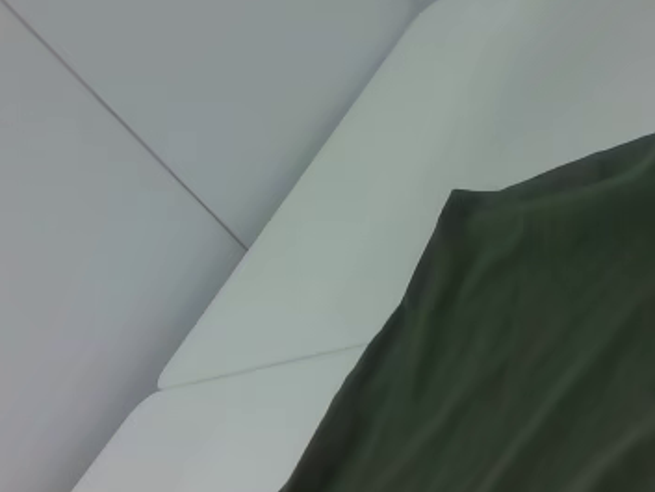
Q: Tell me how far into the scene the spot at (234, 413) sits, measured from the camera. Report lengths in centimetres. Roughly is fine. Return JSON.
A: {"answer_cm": 84}
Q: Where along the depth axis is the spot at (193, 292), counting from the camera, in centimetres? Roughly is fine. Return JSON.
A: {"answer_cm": 113}
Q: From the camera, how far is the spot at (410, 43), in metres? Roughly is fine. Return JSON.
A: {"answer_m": 1.27}
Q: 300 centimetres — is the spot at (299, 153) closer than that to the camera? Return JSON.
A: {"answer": true}
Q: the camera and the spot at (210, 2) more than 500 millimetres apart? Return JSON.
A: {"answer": true}
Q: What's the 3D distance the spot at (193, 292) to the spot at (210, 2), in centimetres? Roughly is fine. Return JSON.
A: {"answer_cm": 31}
